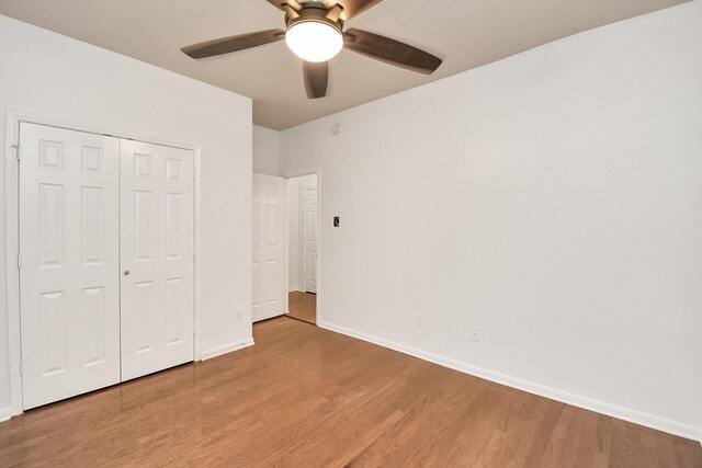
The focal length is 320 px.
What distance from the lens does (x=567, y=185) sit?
242 cm

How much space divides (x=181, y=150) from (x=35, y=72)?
1045 mm

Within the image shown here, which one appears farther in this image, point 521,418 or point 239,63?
point 239,63

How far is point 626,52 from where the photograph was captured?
7.20 ft

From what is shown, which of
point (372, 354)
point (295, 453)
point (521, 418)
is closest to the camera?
point (295, 453)

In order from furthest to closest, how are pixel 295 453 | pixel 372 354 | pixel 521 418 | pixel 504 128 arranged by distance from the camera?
pixel 372 354, pixel 504 128, pixel 521 418, pixel 295 453

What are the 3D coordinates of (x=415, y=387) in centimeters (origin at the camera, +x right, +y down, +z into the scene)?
(53, 128, 267)

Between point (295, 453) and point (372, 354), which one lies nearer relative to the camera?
point (295, 453)

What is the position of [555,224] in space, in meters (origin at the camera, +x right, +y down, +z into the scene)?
(1.58, -0.08, 2.47)

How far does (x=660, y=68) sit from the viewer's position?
2100mm

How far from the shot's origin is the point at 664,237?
2100 mm

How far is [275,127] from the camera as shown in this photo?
4.62 meters

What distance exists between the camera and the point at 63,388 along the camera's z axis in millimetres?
2408

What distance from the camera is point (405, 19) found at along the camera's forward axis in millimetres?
2168

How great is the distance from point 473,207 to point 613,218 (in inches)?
38.9

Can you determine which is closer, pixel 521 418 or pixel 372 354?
pixel 521 418

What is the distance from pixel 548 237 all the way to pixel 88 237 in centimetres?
360

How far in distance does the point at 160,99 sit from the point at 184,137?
0.36 m

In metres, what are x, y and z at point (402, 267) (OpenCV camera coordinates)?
(0.54, 0.36, 3.40)

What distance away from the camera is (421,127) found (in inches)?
127

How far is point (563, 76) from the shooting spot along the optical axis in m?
2.43

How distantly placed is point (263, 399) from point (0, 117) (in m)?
2.68

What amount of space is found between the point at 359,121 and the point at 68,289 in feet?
10.2
